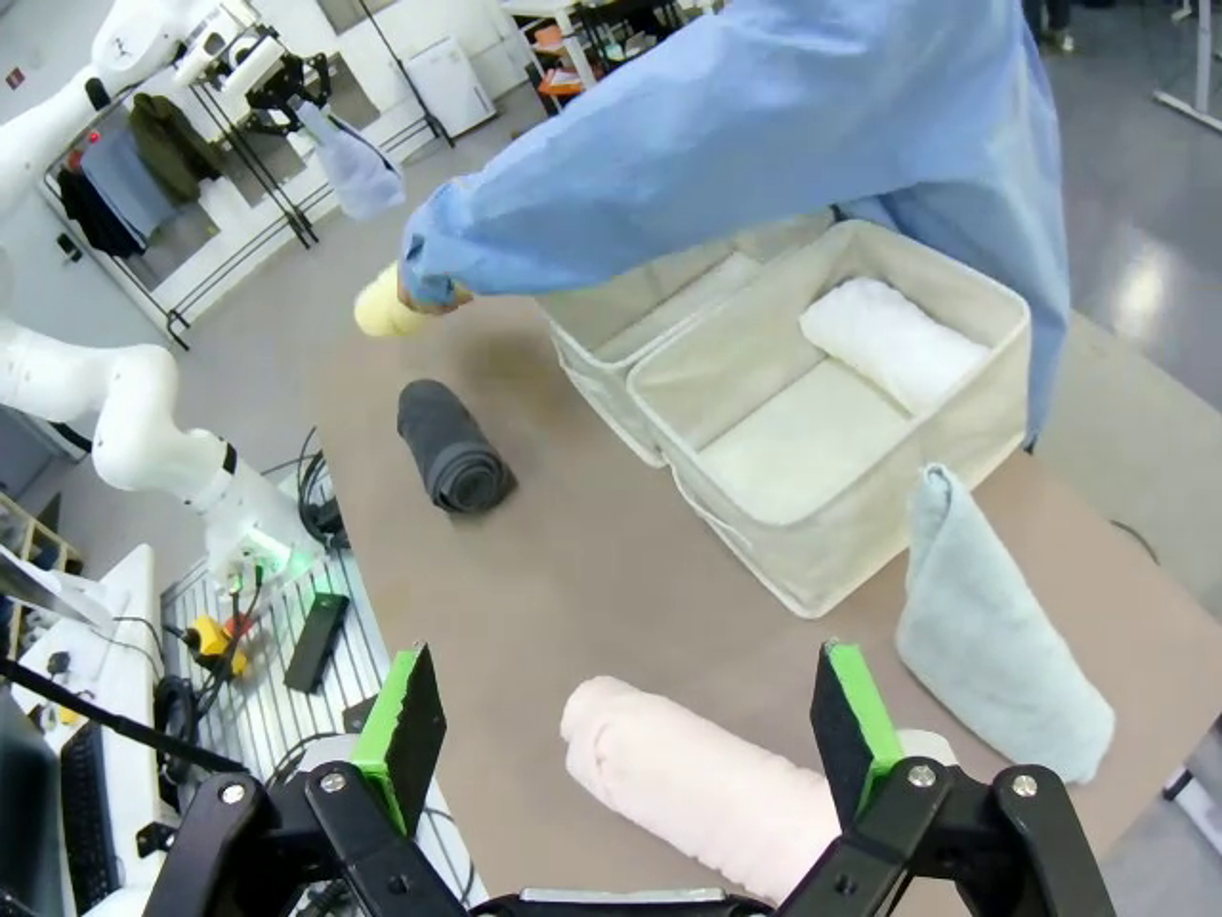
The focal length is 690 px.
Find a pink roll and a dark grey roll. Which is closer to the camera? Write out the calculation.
Pink roll: at (718, 797), depth: about 41.7 cm
Dark grey roll: at (464, 472), depth: about 69.0 cm
Depths: 41.7 < 69.0
Closer to the camera: pink roll
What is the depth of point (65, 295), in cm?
319.1
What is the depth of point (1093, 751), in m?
0.37
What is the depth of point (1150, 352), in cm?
144.5
